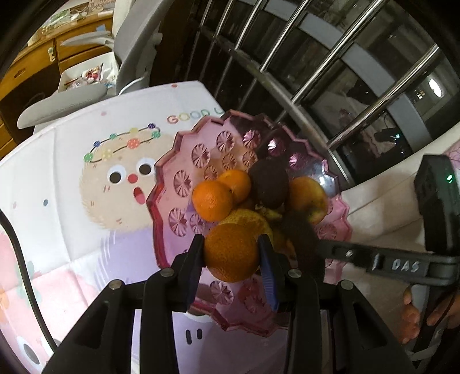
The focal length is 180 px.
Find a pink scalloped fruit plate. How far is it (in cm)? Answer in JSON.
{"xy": [224, 143], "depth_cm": 23.0}
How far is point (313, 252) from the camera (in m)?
0.177
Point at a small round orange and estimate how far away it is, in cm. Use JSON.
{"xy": [230, 252], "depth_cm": 9.4}
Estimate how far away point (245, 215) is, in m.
0.183
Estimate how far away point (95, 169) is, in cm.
19.8
